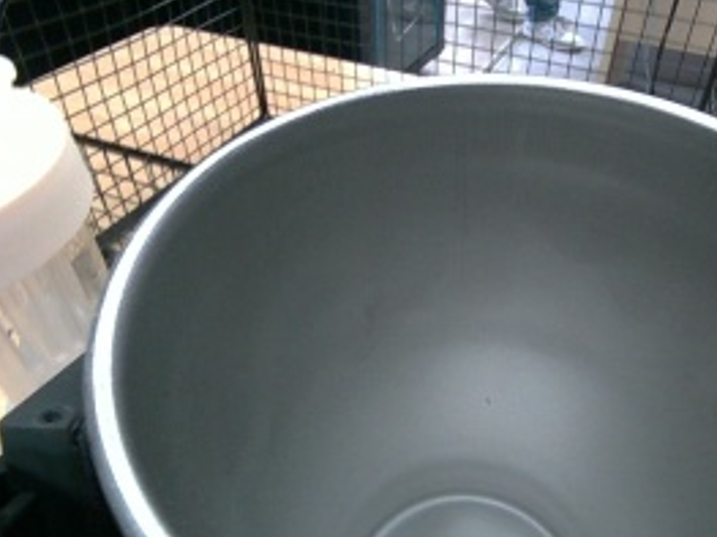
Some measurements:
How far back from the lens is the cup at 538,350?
About 133 mm
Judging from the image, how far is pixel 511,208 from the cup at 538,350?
About 37 mm
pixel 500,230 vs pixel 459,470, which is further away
Pixel 459,470
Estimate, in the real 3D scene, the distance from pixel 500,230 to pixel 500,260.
About 8 mm
